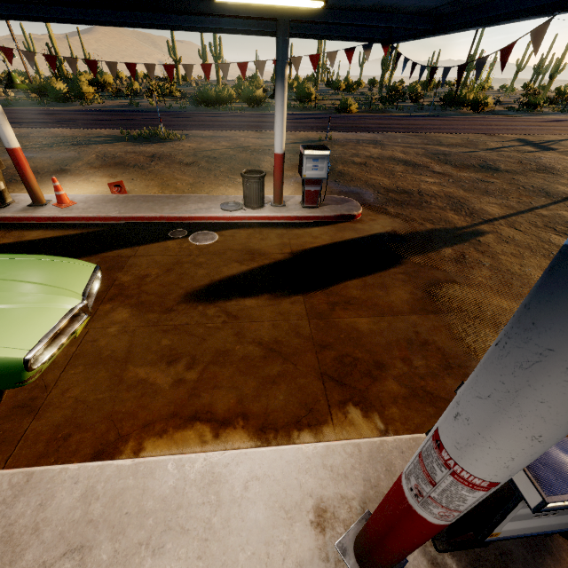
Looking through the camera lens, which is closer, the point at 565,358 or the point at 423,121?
the point at 565,358

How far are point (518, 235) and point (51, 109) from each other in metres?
30.1

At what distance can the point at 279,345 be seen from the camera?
421cm

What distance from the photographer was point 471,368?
13.2 feet

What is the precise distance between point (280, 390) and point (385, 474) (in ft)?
4.71

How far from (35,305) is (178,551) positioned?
301 cm

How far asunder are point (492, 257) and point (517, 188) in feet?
19.8

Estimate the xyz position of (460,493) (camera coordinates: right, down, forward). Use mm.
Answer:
(700, 834, 1129)

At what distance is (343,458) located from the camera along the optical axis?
2822 millimetres

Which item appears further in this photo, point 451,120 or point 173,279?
point 451,120

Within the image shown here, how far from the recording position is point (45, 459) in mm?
2889

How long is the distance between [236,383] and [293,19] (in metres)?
6.99

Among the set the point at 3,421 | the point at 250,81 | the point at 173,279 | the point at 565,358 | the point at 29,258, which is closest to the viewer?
the point at 565,358

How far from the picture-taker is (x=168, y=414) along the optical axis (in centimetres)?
335

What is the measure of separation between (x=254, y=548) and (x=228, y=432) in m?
1.08

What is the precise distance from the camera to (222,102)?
24703 millimetres

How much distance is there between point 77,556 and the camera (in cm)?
219

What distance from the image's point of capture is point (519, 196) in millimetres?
9719

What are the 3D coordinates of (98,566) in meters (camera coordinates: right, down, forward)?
(-1.41, 2.14, 2.15)

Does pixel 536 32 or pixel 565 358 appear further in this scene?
pixel 536 32

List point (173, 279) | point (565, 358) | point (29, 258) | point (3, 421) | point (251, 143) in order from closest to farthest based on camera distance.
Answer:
point (565, 358) → point (3, 421) → point (29, 258) → point (173, 279) → point (251, 143)

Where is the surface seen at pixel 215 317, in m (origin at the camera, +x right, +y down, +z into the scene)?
(-1.12, 0.54, 4.63)

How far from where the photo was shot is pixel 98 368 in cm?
377
